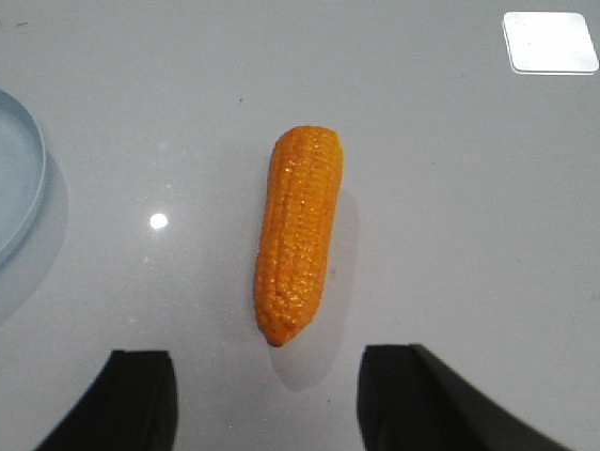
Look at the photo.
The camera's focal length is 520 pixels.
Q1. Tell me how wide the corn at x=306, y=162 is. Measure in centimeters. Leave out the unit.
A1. 3.7

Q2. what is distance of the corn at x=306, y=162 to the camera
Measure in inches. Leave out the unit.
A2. 11.7

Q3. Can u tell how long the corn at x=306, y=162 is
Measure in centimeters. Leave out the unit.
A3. 12.9

